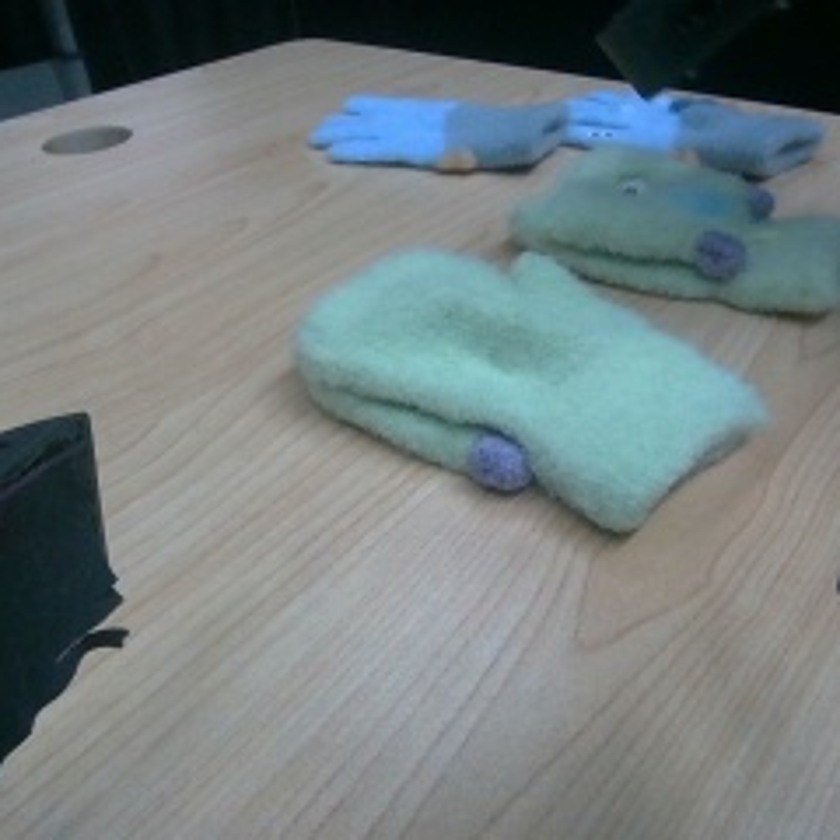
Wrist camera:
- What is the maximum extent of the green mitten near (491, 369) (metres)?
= 0.10
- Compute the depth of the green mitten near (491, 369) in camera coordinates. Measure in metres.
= 0.19
